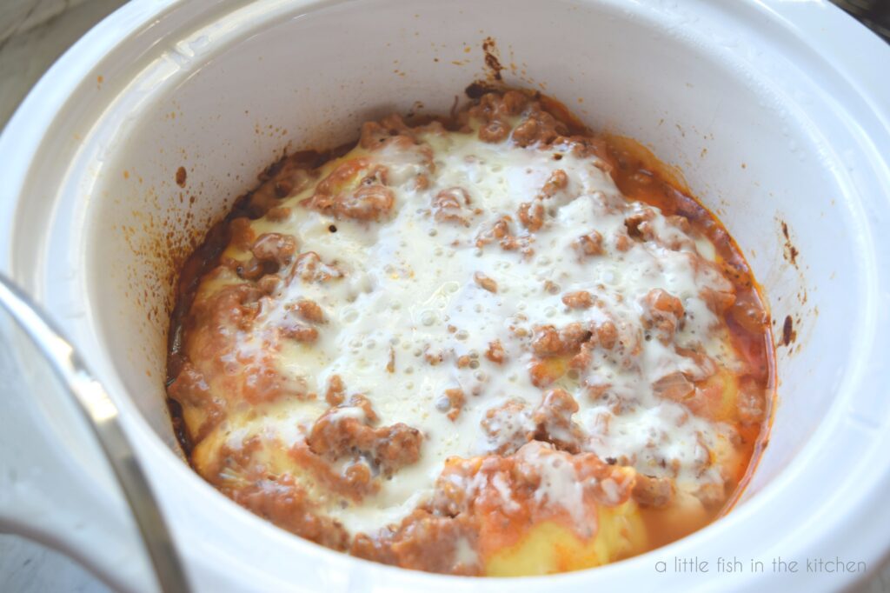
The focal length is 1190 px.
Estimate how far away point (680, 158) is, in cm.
47.6
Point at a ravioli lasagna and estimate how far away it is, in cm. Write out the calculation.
Location: (475, 349)
Endpoints: (173, 336), (769, 363)
Size in pixels = sqrt((769 - 173)**2 + (363 - 336)**2) = 597 px
Real size ~ 20.5 cm
Distance from the camera = focal length * real size / size in pixels = 1190 * 20.5 / 597 = 40.9 cm
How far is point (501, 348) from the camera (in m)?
0.405
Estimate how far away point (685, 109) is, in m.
0.464
